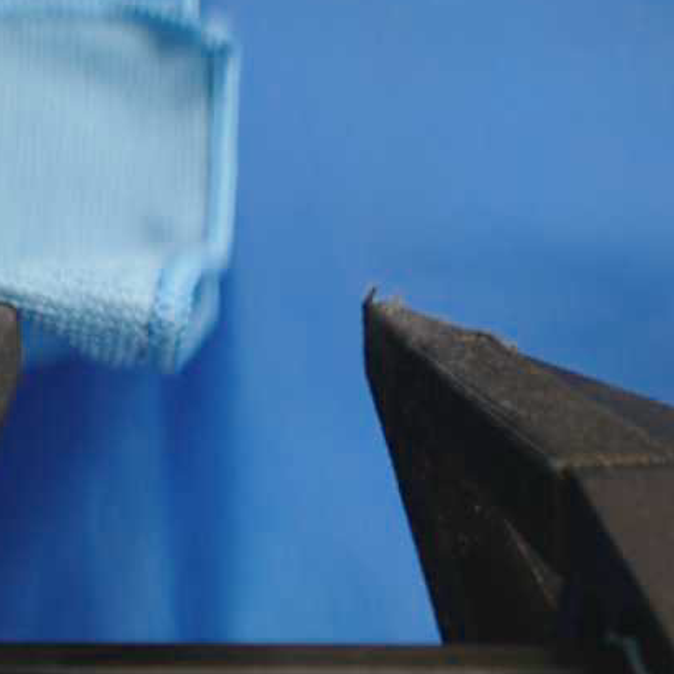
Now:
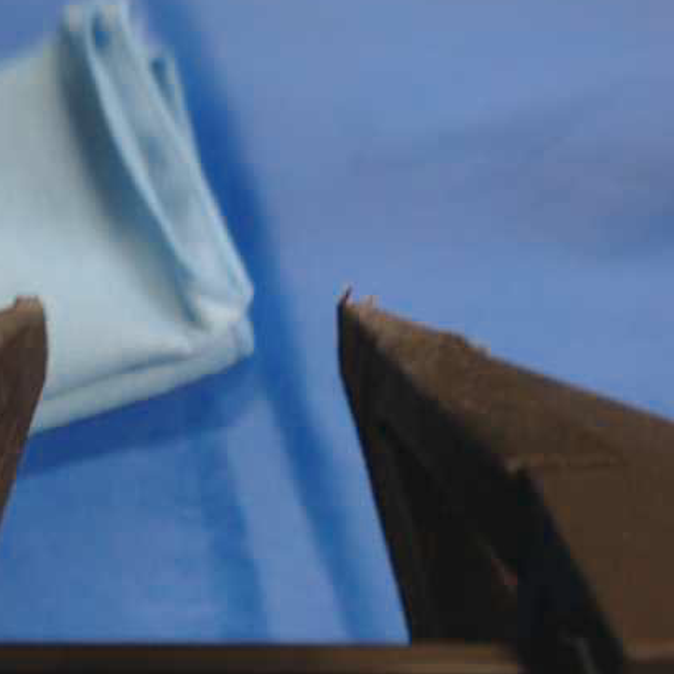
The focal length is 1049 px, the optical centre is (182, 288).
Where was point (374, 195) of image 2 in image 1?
hidden
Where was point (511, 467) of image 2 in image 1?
on the gripper
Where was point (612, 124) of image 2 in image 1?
out of view
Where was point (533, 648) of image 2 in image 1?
on the gripper
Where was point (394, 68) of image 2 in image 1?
[480, 122]
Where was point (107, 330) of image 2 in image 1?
out of view
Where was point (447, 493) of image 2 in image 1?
on the gripper
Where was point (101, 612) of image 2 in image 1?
out of view
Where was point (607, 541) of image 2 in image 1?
on the gripper
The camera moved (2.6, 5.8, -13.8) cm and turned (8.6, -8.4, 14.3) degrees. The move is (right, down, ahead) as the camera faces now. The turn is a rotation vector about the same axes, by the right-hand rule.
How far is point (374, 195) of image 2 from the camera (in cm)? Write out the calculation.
Same point in image 1: hidden, so can't triangulate
Estimated depth ≈ 37.1 cm
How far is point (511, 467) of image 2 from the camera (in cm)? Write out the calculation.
Same point in image 1: it moves with the camera, so can't triangulate
Estimated depth ≈ 9.4 cm
